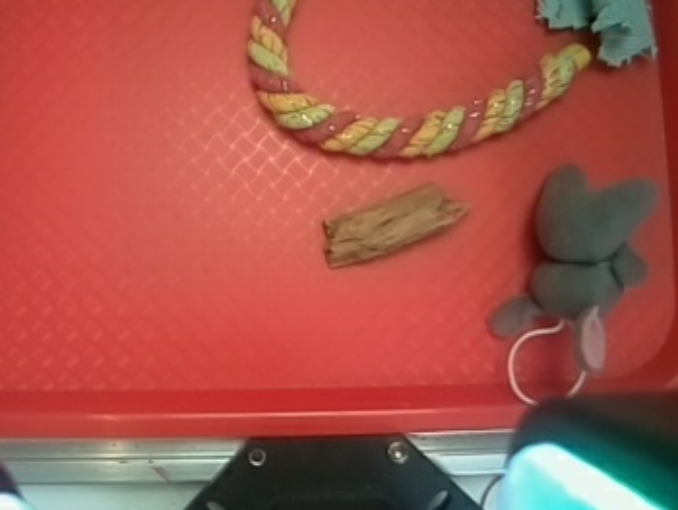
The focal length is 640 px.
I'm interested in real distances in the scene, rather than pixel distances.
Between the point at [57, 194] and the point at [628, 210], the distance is 9.8 inches.
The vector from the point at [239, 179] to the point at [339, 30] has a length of 3.4 inches.
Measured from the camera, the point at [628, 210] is 10.6 inches away.
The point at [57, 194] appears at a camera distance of 11.2 inches.
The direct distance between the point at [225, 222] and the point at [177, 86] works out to 2.7 inches.
